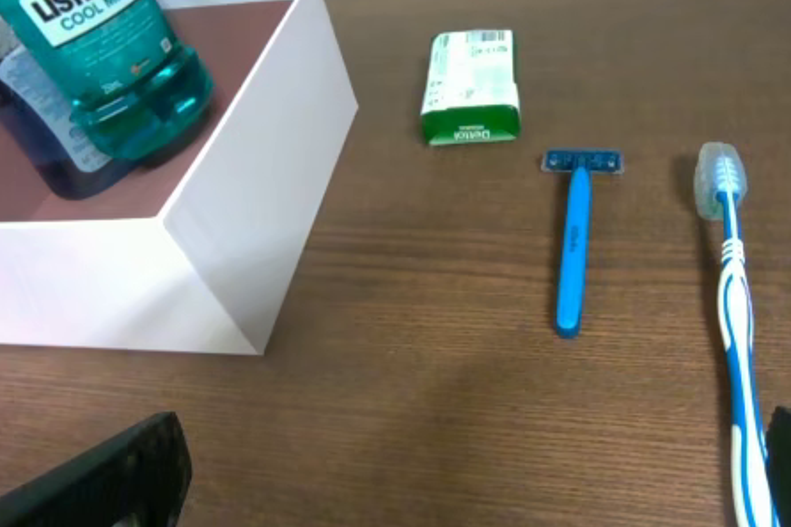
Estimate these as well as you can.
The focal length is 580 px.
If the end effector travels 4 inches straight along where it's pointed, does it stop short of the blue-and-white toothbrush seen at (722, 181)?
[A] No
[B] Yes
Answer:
B
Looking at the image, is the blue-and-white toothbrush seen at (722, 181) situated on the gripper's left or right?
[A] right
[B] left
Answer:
A
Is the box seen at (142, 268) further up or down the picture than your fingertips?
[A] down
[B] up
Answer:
B
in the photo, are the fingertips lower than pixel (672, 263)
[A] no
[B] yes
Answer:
B
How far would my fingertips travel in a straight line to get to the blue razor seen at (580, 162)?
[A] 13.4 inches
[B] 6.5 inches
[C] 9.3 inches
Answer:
C
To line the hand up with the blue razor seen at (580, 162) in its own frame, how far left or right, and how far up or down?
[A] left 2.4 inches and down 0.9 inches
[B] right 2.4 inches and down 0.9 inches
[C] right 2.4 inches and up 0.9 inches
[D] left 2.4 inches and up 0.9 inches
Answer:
B
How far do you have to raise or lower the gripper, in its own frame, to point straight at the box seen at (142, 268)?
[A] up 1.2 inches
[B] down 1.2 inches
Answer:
B
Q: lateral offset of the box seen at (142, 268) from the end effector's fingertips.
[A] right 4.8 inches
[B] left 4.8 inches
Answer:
B
